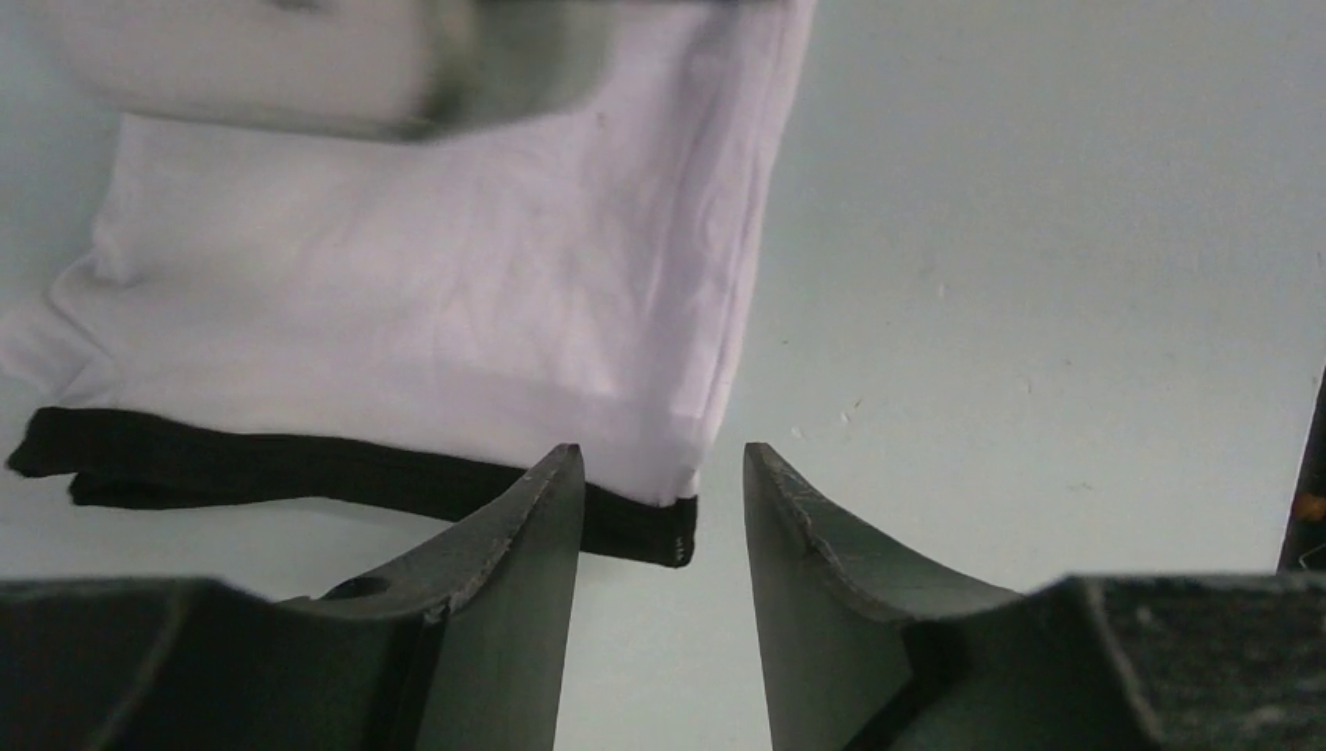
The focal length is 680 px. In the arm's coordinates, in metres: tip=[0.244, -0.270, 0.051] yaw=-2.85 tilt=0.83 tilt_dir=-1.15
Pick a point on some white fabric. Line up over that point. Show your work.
White fabric: at (466, 296)
Spot straight below the gripper: (682, 436)
Offset right in the image ~ -0.062 m
Offset up in the image ~ 0.040 m
Image right, in the arm's axes = (cos(yaw), sin(yaw)) = (cos(-2.85), sin(-2.85)) = (-0.958, -0.287)
Image up, in the arm's axes = (-sin(yaw), cos(yaw)) = (0.287, -0.958)
Move = offset right * image right + offset up * image up = -0.062 * (-0.958, -0.287) + 0.040 * (0.287, -0.958) = (0.071, -0.021) m
Target = tip + move = (0.244, -0.270) + (0.071, -0.021) = (0.315, -0.291) m
Distance to move = sqrt(0.071**2 + (-0.021)**2) = 0.074 m
Already lined up (within 0.02 m)? 0.074 >= 0.02, so no
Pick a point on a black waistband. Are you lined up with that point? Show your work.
Black waistband: at (144, 462)
Spot straight below the gripper: (682, 436)
Offset right in the image ~ -0.167 m
Offset up in the image ~ -0.009 m
Image right, in the arm's axes = (cos(yaw), sin(yaw)) = (cos(-2.85), sin(-2.85)) = (-0.958, -0.287)
Image up, in the arm's axes = (-sin(yaw), cos(yaw)) = (0.287, -0.958)
Move = offset right * image right + offset up * image up = -0.167 * (-0.958, -0.287) + (-0.009) * (0.287, -0.958) = (0.157, 0.057) m
Target = tip + move = (0.244, -0.270) + (0.157, 0.057) = (0.401, -0.213) m
Distance to move = sqrt(0.157**2 + 0.057**2) = 0.167 m
Lined up (within 0.02 m)? 0.167 >= 0.02, so no
